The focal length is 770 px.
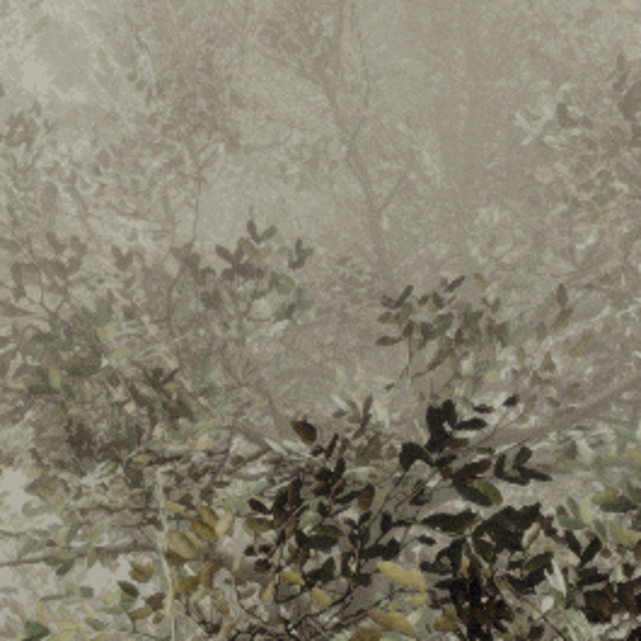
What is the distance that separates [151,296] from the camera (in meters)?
9.23

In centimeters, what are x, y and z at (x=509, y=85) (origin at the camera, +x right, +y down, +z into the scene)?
(242, -287, 985)

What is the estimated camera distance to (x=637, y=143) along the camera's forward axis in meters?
6.15

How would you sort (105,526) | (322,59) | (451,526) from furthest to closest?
1. (322,59)
2. (105,526)
3. (451,526)

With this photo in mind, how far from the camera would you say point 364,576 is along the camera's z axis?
3.80 metres

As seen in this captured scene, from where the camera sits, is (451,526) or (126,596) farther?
(126,596)

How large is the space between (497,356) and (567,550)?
193cm

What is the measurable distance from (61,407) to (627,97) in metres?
4.88

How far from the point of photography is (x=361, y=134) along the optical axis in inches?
426

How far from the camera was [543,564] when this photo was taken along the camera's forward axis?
3.40 m

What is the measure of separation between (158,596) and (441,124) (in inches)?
322

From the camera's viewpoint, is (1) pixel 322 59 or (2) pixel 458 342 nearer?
(2) pixel 458 342

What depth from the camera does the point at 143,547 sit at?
6.62m

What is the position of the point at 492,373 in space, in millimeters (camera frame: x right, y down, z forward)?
(1171, 368, 5069)

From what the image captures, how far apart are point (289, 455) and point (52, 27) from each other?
39.9ft

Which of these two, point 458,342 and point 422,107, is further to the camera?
point 422,107

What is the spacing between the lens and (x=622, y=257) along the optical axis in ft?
23.0

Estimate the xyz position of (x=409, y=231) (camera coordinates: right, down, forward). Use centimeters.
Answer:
(129, -116, 1073)

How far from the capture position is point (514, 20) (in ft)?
31.2

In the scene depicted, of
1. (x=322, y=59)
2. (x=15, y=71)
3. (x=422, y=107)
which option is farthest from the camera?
(x=15, y=71)

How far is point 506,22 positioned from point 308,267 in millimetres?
4380

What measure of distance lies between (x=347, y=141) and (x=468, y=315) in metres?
3.90

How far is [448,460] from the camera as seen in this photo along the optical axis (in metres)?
3.50
